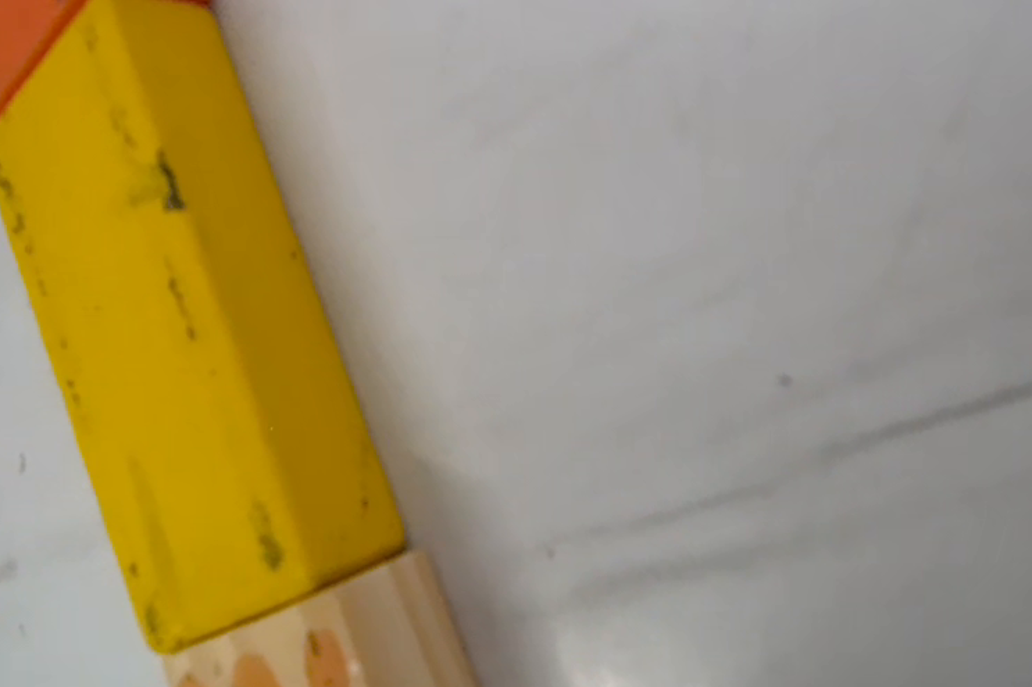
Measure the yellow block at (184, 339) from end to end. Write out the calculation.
Actual size ≈ 5.5 cm
Edge pixels: (69, 26), (283, 605)
Apparent size = √((283 − 69)² + (605 − 26)²) = 617 px
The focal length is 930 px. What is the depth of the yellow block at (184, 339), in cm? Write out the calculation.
Depth = focal length × actual size ÷ apparent size = 930 × 5.5 ÷ 617 = 8.3 cm
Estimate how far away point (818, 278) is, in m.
0.07
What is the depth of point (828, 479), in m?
0.07
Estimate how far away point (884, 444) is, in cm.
6.6
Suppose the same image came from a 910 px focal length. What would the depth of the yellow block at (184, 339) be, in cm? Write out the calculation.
Depth = focal length × actual size ÷ apparent size = 910 × 5.5 ÷ 617 = 8.1 cm
